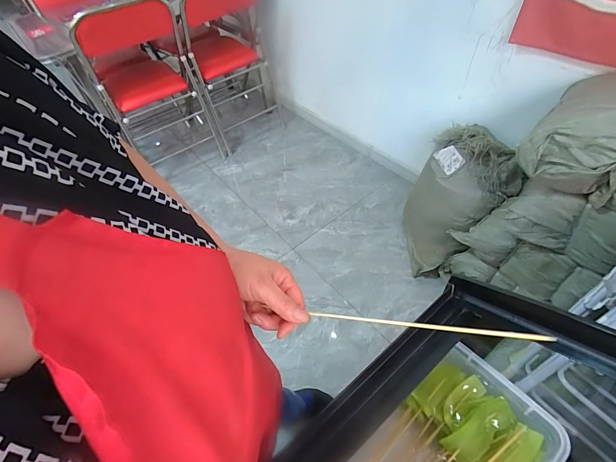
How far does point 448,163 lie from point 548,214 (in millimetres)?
386

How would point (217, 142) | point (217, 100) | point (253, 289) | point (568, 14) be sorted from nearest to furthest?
point (253, 289) < point (568, 14) < point (217, 142) < point (217, 100)

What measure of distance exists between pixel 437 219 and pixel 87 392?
124.6 cm

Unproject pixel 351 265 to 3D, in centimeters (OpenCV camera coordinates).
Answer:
(19.7, 15.3, 145.5)

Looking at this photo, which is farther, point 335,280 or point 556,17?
point 335,280

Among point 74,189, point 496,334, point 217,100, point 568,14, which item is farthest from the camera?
point 217,100

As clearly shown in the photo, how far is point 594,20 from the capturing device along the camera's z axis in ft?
2.409

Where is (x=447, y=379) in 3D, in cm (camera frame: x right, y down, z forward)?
(18.7, 19.8, 43.2)

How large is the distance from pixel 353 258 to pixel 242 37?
67.15 inches

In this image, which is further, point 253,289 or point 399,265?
point 399,265

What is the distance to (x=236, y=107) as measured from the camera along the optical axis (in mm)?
2493

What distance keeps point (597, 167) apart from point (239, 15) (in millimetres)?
2194

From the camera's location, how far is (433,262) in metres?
1.277

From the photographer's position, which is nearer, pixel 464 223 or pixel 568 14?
pixel 568 14

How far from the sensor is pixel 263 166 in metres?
2.010

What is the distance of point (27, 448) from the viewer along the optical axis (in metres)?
0.126

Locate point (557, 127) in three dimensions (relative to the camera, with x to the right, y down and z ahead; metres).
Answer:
(0.507, -0.210, 0.656)

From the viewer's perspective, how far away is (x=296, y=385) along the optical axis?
1.139 m

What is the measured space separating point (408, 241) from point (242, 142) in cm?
133.6

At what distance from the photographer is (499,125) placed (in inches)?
44.28

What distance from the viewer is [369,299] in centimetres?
131.0

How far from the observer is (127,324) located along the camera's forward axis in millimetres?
168

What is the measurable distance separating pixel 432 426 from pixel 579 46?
0.952 meters
